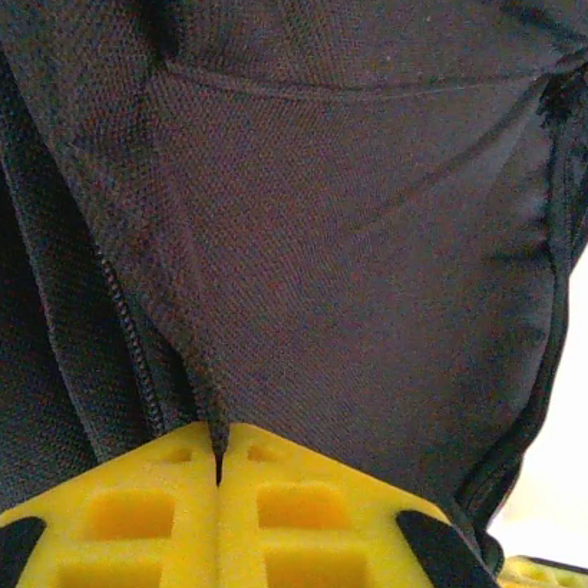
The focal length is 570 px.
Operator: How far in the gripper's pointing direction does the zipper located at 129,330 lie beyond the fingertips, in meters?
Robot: about 0.011 m
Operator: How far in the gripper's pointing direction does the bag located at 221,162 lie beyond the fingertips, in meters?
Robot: about 0.057 m
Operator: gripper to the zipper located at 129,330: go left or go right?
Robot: left
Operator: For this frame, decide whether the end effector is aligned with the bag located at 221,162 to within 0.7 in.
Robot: nope
